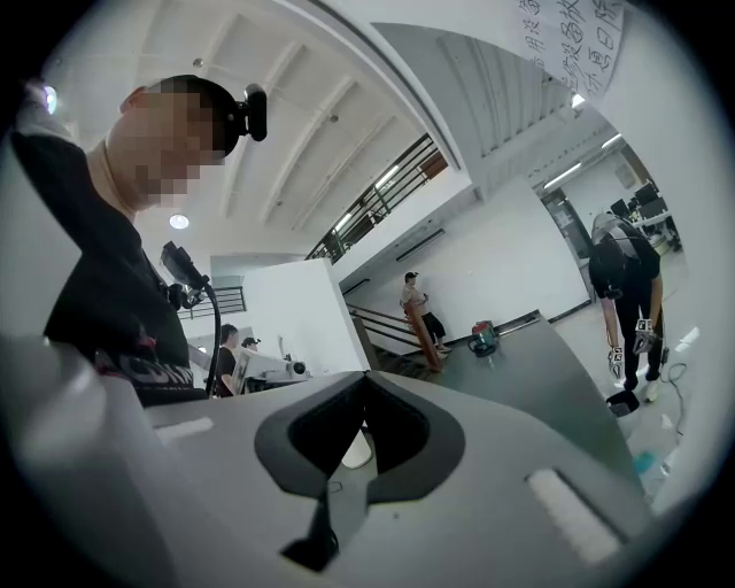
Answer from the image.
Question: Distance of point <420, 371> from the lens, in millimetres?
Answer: Approximately 3357 mm.

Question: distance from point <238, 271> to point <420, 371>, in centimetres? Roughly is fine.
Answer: It's about 844 cm.

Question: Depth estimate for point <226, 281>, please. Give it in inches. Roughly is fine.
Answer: Depth: 254 in.

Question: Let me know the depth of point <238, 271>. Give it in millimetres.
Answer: Roughly 7025 mm.

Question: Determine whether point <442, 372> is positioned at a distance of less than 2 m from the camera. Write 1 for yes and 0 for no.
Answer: 0

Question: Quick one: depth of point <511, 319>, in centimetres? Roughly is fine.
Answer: Estimated at 347 cm.

